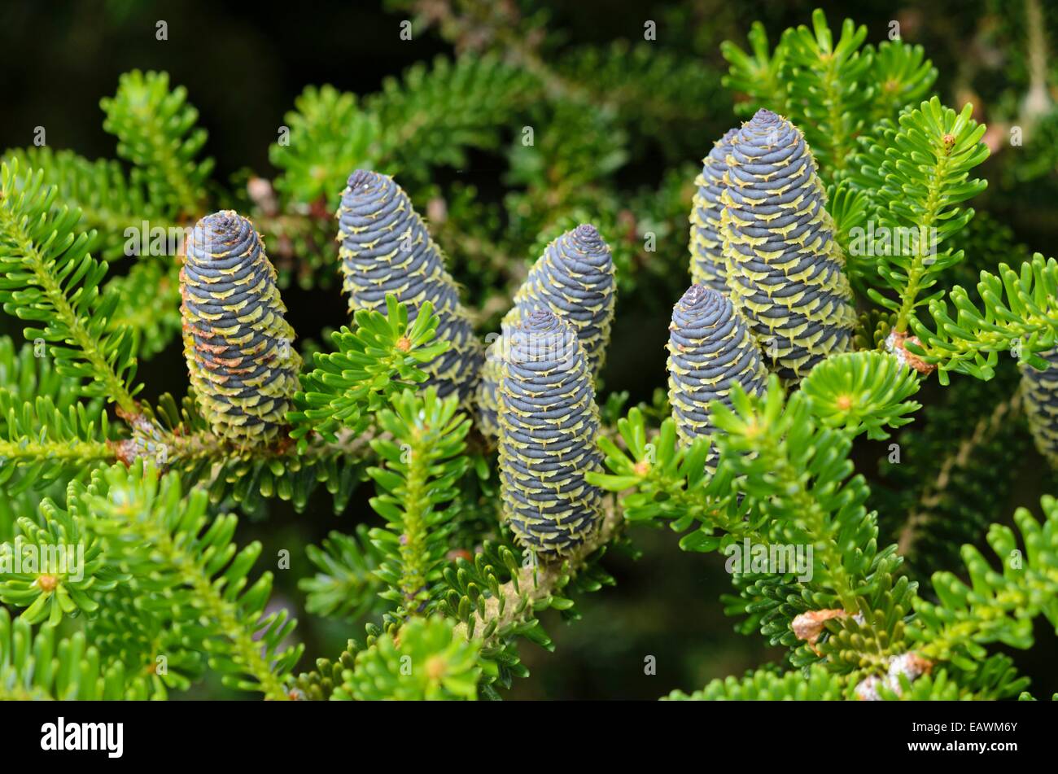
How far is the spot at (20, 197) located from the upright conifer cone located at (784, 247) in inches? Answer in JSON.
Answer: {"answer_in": 6.7}
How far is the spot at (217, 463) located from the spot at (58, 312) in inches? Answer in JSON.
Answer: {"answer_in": 2.0}
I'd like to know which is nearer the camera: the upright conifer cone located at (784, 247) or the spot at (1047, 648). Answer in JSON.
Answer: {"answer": "upright conifer cone located at (784, 247)"}
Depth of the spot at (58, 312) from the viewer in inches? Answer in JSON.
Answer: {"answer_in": 13.8}
